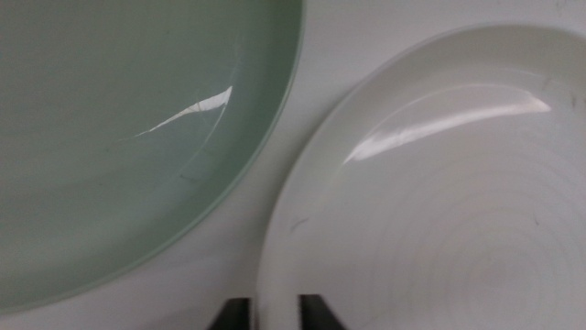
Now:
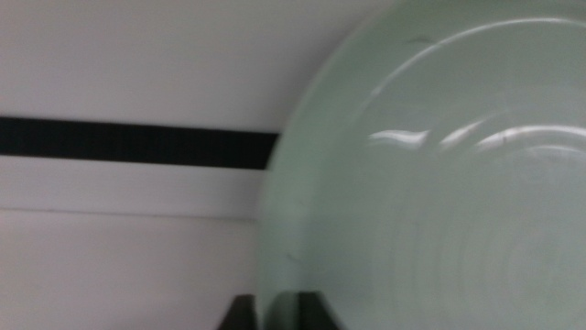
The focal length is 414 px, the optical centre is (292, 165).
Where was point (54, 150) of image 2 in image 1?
out of view
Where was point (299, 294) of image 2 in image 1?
on the gripper
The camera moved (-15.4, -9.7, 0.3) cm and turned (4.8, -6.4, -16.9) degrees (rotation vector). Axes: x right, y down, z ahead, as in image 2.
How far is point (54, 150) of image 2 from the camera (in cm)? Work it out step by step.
In image 1: out of view, so can't triangulate
Depth by eye ≈ 13.4 cm
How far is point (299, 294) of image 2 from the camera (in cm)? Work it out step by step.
In image 1: it moves with the camera, so can't triangulate
Depth by eye ≈ 10.4 cm
